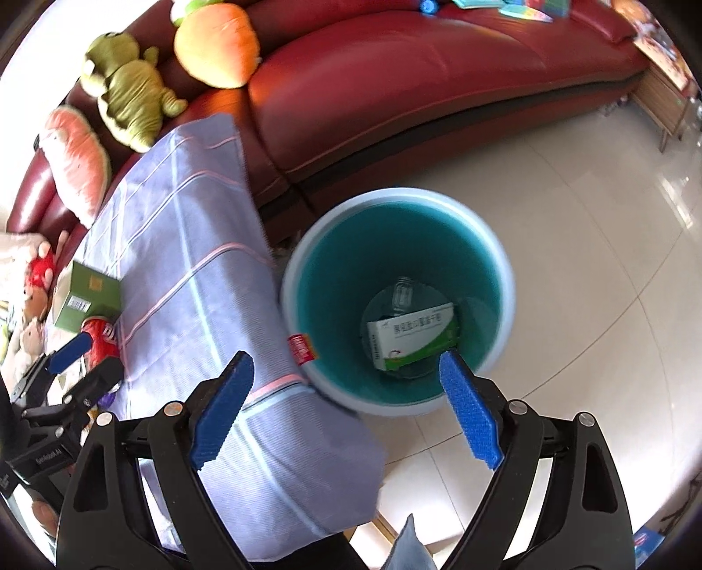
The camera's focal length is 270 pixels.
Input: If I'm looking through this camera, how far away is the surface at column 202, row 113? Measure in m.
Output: about 0.542 m
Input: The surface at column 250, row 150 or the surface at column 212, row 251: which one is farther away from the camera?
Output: the surface at column 250, row 150
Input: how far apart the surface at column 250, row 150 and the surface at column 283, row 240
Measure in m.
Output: about 0.301 m
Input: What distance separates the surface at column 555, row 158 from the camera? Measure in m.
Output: about 0.661 m
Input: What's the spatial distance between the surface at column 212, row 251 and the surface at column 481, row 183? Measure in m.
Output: about 0.772 m
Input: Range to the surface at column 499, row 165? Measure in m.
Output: about 0.714 m
